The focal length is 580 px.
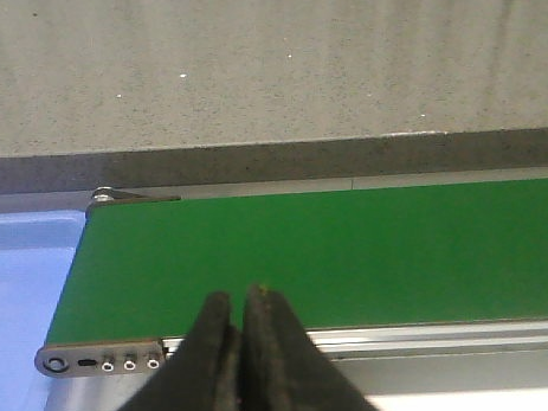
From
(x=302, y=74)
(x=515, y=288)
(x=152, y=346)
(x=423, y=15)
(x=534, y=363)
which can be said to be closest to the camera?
(x=152, y=346)

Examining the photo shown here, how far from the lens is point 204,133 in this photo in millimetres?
531

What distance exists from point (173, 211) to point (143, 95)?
0.600ft

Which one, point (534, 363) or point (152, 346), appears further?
point (534, 363)

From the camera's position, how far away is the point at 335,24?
759 mm

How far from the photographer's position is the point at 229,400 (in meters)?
0.089

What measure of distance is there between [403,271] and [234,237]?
0.416 feet

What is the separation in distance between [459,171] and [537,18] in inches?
12.72

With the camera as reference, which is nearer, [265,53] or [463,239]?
[463,239]

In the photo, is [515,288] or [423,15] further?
[423,15]

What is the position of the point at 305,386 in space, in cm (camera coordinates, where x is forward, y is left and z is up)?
(8.2, -0.4, -2.5)

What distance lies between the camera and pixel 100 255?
435 mm

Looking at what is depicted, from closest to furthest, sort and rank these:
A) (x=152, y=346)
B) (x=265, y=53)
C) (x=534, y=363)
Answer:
(x=152, y=346), (x=534, y=363), (x=265, y=53)

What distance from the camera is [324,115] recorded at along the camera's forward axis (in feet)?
1.804

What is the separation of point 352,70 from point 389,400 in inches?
14.20

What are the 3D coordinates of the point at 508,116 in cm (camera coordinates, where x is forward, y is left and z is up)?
(53.5, -21.0, 8.0)

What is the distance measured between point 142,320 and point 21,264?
21.1 centimetres

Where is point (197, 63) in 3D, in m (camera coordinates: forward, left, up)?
(0.669, 0.089, 0.165)

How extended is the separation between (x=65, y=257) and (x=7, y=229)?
0.062 meters

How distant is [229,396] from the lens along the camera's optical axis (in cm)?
9.0

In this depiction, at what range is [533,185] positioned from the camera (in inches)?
19.00

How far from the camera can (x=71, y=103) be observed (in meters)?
0.592

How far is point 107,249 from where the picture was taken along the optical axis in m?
0.441
